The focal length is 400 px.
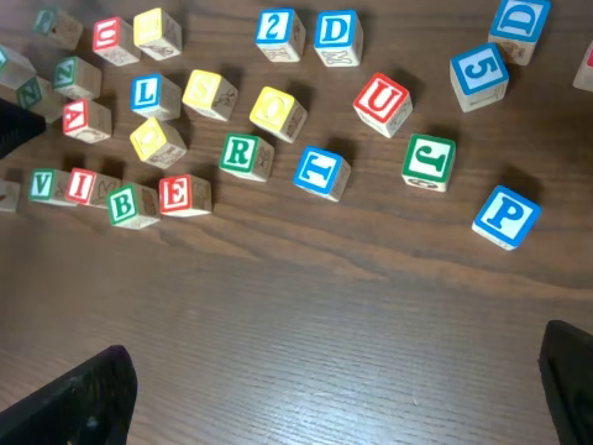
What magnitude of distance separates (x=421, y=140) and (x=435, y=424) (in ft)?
0.64

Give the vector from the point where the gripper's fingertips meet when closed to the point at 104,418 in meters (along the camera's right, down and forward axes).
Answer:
(-0.047, 0.007, -0.008)

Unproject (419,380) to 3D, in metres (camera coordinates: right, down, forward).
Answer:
(0.086, 0.110, 0.275)

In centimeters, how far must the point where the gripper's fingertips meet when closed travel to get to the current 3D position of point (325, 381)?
22.2

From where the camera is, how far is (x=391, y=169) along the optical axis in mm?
302

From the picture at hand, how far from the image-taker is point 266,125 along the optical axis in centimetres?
31.1

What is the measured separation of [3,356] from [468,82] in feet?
1.64

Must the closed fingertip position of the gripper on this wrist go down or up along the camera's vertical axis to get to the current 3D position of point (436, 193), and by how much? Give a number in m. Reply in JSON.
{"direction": "up", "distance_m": 0.056}

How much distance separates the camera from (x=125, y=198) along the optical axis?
1.157 ft

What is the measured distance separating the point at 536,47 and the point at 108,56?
0.38 metres

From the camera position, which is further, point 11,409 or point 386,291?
point 386,291

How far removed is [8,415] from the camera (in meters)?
0.07

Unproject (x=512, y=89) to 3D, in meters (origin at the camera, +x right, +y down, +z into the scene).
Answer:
(0.155, -0.095, 0.276)

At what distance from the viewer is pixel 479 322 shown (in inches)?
10.45

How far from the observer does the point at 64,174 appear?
1.306ft

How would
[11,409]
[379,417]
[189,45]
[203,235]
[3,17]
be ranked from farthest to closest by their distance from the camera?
[3,17] > [189,45] > [203,235] > [379,417] > [11,409]

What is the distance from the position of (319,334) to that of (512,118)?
212 mm

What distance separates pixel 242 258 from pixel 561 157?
0.25m

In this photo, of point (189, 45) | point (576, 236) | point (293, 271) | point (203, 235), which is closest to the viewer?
point (576, 236)

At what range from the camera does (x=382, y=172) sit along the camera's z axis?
0.30 metres

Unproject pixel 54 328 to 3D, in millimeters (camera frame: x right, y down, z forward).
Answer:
(-234, 103, 404)

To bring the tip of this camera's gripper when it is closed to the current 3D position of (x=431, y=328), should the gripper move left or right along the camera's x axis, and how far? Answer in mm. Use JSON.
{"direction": "right", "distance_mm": 89}

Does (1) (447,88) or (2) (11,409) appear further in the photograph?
(1) (447,88)

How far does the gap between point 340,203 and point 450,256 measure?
0.299 feet

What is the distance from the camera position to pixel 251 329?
12.89 inches

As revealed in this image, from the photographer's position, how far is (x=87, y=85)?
0.41 meters

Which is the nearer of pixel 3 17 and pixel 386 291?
pixel 386 291
